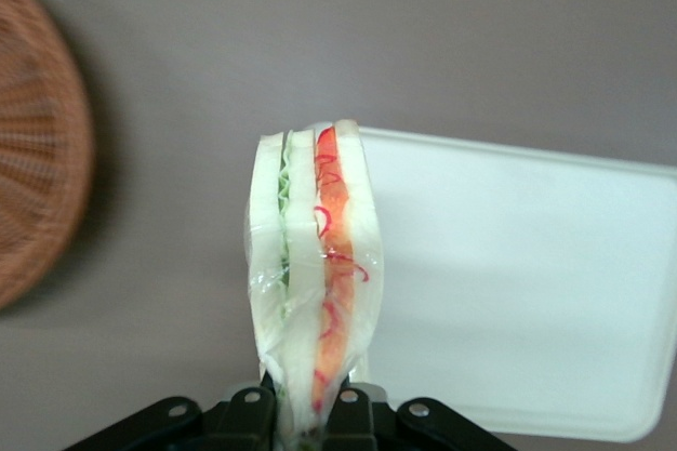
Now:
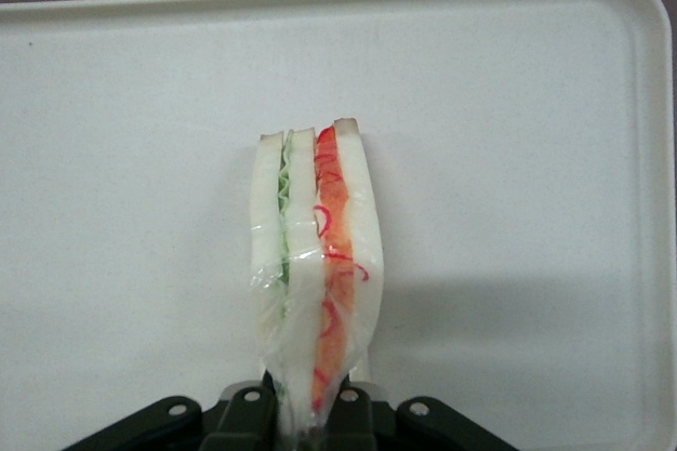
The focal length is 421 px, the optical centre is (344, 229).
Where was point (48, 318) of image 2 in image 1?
hidden
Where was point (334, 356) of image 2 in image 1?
moved
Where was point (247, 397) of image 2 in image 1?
on the gripper
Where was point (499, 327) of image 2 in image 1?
[576, 348]
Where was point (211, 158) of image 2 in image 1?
[444, 228]
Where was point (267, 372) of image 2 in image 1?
on the gripper
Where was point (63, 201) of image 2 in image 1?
hidden
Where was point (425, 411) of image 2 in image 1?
on the gripper
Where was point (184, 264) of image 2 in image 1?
[415, 284]
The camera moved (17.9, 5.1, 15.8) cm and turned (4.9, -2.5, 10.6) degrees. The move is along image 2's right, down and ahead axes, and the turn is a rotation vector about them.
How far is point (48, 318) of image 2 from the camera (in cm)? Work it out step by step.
In image 1: hidden, so can't triangulate
Estimated depth ~ 22.2 cm
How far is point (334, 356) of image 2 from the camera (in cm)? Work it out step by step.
In image 1: it moved, so can't triangulate
Estimated depth ~ 13.1 cm
